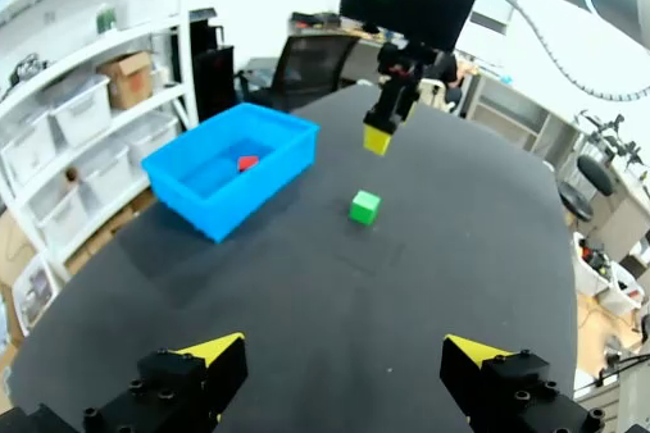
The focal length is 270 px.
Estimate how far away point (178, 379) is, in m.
0.061
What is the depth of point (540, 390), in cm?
5.6
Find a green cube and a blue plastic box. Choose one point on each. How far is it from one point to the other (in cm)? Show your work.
Green cube: at (364, 204), depth ~ 35.2 cm
Blue plastic box: at (194, 174), depth ~ 38.1 cm
Gap in the image plane ~ 27.5 cm
Depth gap = 38.1 - 35.2 = 2.9 cm
Distance = sqrt(gap in the image plane**2 + depth gap**2) = sqrt(27.5**2 + 2.9**2) = 27.7 cm
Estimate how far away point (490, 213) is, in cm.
43.5
